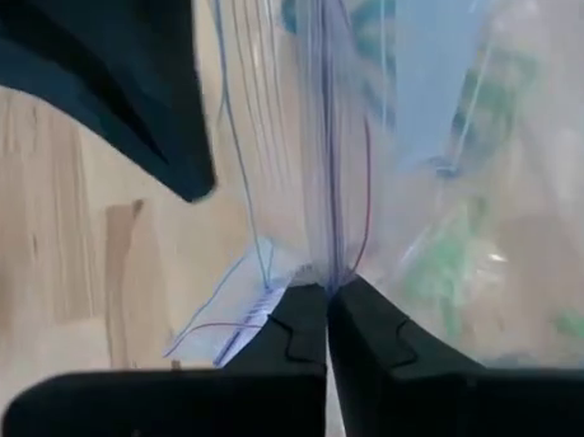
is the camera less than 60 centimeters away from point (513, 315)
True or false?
True.

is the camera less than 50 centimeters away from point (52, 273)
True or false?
True.

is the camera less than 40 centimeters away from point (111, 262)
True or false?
True.

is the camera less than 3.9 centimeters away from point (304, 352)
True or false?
False.

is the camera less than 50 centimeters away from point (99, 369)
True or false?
True.

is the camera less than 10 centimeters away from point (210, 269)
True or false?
False.

